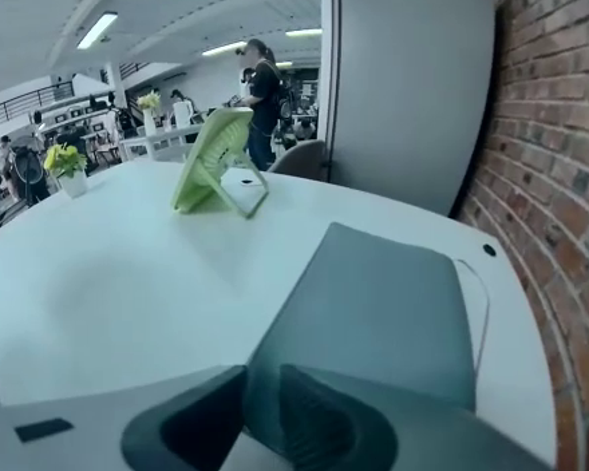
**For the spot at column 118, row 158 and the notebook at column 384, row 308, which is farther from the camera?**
the spot at column 118, row 158

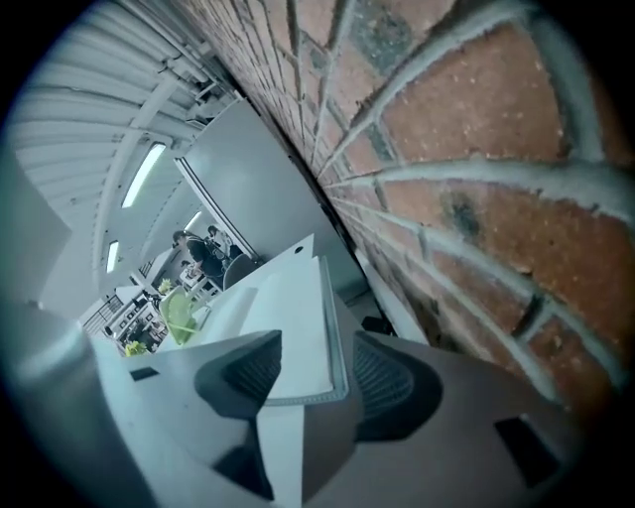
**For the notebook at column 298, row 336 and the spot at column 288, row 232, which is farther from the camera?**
the spot at column 288, row 232

